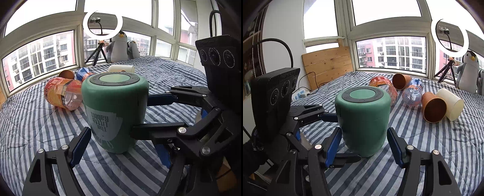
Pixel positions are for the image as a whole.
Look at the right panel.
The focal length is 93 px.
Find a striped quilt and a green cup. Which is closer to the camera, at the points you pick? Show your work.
Striped quilt: pixel (438, 143), depth ≈ 14.2 cm
Green cup: pixel (362, 122), depth ≈ 10.2 cm
Comparison: 10.2 < 14.2
Closer to the camera: green cup
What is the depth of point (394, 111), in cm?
26.4
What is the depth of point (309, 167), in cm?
4.8
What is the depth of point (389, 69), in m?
0.72
